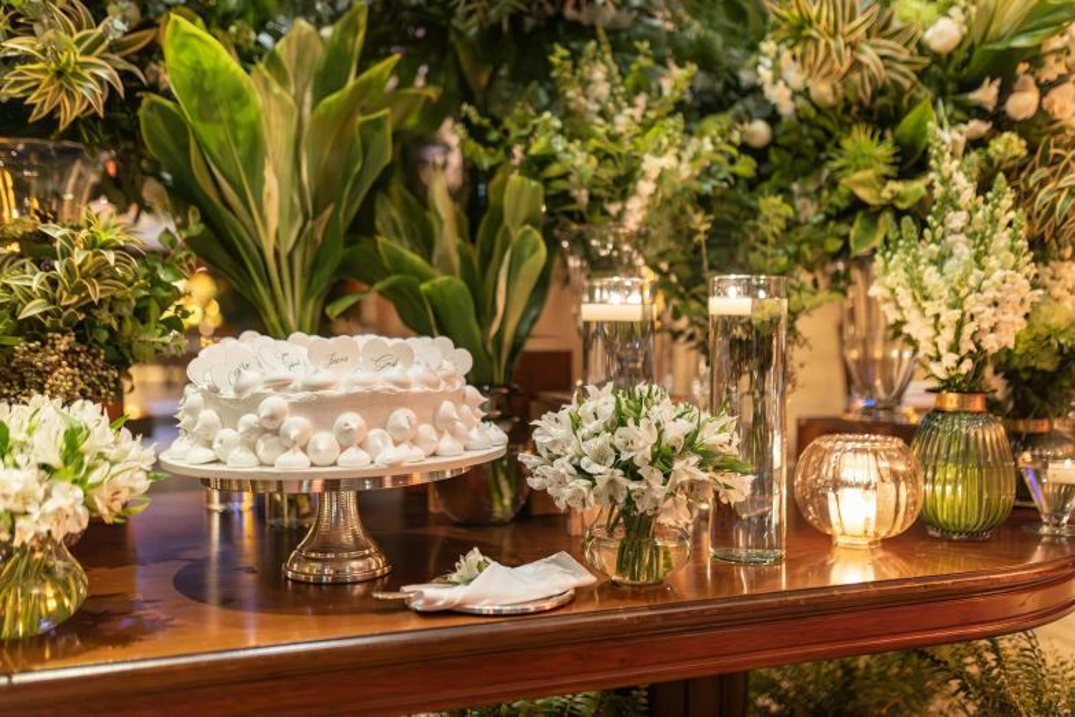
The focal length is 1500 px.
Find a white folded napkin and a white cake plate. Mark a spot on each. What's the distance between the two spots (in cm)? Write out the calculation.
White folded napkin: at (504, 585), depth ≈ 136.2 cm
White cake plate: at (334, 507), depth ≈ 148.7 cm
Difference in the image plane ≈ 18.2 cm
Depth difference = 148.7 − 136.2 = 12.5 cm
Total distance = √(difference in the image plane² + depth difference²) = √(18.2² + 12.5²) = 22.1 cm
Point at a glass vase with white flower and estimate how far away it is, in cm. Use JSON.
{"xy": [958, 333], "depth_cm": 161.4}
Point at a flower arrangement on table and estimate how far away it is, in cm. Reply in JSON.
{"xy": [634, 471], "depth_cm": 136.8}
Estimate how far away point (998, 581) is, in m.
1.476
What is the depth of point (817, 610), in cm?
140.7
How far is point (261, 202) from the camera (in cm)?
173.6
